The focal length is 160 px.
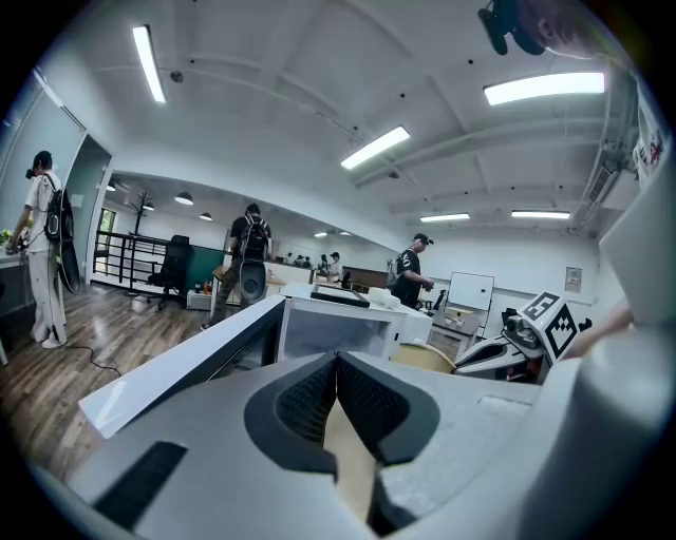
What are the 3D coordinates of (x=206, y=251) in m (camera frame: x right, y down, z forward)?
(-2.386, -0.378, 2.421)

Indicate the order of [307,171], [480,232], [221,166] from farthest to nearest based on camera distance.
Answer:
[480,232] > [307,171] > [221,166]

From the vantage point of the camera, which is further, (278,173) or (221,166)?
(278,173)

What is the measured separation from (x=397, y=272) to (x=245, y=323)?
6.606ft

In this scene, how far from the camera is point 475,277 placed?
3.631 meters

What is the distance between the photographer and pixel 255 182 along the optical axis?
2693 millimetres

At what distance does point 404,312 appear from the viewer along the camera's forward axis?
436 millimetres

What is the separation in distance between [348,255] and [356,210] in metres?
1.924

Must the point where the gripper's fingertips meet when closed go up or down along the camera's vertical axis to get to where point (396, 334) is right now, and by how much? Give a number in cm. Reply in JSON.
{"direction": "down", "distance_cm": 13.5}

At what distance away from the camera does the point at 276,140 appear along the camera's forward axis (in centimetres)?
272.3

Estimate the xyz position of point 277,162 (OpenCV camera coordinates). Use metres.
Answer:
(-1.266, -2.300, 2.852)

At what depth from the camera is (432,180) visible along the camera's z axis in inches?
121.95

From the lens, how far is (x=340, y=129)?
5.772 ft

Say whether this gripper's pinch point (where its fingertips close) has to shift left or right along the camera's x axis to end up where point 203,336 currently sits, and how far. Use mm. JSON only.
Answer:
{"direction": "left", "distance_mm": 142}

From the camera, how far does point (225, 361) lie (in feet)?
0.426

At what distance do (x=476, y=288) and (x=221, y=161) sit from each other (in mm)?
6669

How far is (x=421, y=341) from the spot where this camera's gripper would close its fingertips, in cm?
41.4

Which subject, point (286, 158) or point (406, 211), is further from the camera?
point (406, 211)

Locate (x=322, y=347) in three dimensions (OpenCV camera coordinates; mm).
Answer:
(-56, 281, 561)

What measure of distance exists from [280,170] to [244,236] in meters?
2.167

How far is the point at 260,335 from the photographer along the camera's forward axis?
232mm

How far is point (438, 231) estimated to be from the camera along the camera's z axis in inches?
184.72

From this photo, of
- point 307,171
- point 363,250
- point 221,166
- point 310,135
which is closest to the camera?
point 221,166

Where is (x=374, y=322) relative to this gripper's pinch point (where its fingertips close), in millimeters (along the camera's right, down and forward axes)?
(119, 120, 422)

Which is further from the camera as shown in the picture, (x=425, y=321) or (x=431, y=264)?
(x=431, y=264)

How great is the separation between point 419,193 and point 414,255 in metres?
2.742

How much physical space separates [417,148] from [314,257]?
13.700 ft
